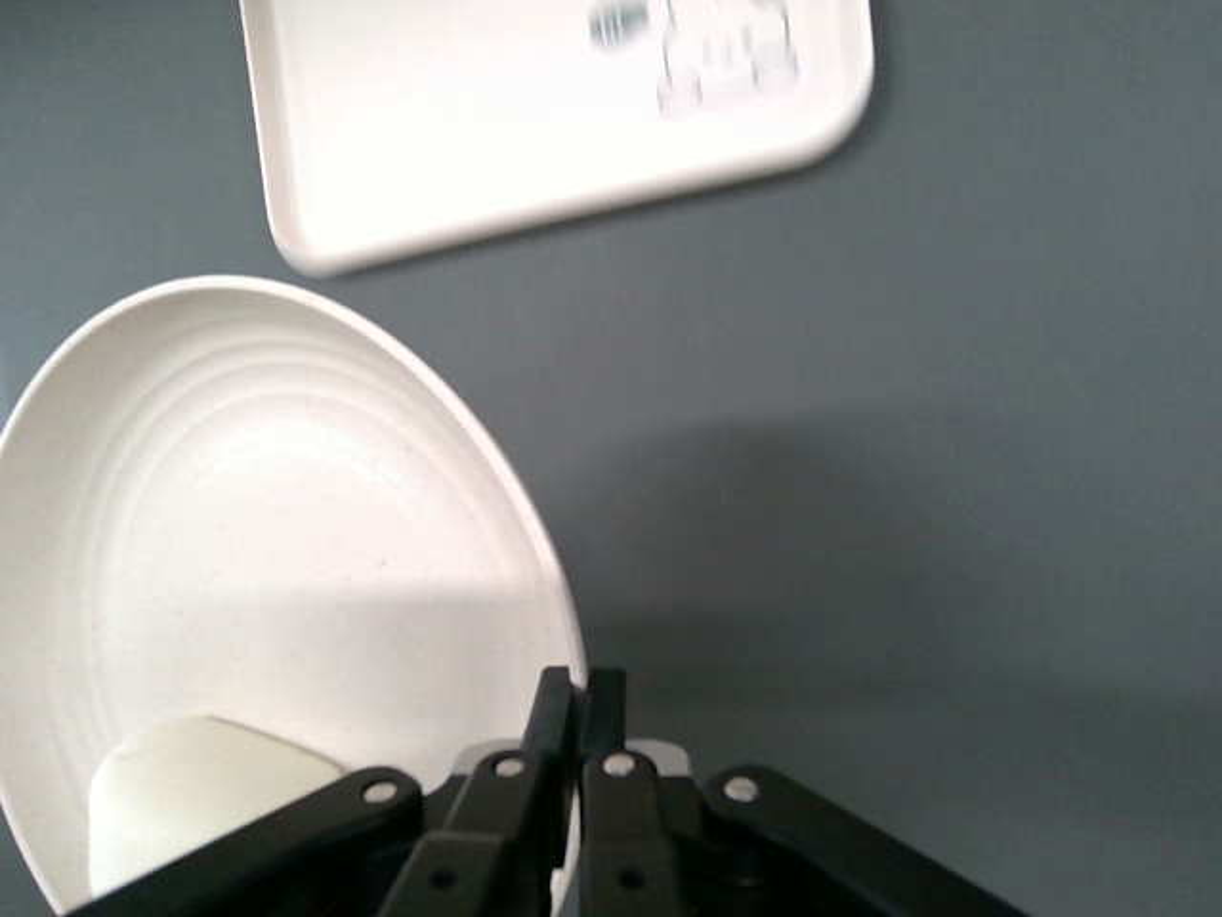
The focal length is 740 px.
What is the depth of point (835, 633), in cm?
30.9
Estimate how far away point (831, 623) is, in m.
0.310
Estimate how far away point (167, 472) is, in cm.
18.8
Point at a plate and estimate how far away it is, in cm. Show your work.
Pixel: (270, 533)
Opposite edges: (150, 289), (301, 744)
Size in the image = sqrt((301 - 150)^2 + (744 - 289)^2) = 479 px
Physical size: about 11.4 cm
Depth = focal length * physical size / size in the image = 740 * 11.4 / 479 = 17.6 cm
